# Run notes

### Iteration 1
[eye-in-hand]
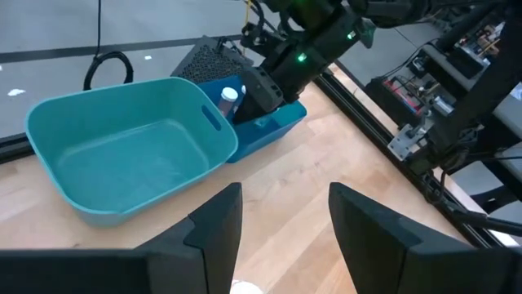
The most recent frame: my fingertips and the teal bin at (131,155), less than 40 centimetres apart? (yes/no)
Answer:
yes

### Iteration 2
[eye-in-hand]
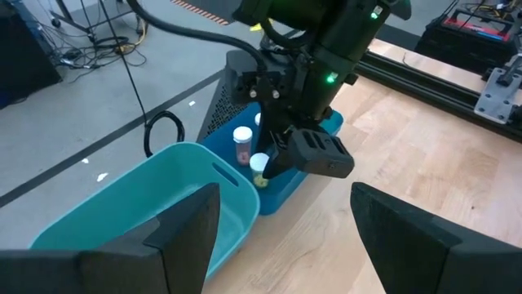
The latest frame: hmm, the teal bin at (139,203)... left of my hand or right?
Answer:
left
